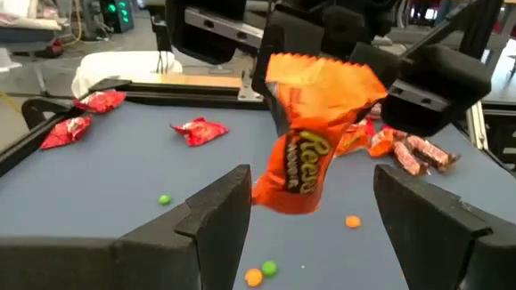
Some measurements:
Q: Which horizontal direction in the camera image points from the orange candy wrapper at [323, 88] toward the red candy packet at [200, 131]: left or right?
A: Left.
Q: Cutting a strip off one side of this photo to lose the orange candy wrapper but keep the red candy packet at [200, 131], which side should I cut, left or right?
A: Right.
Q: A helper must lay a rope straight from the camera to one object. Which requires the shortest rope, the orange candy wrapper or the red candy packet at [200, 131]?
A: The orange candy wrapper.
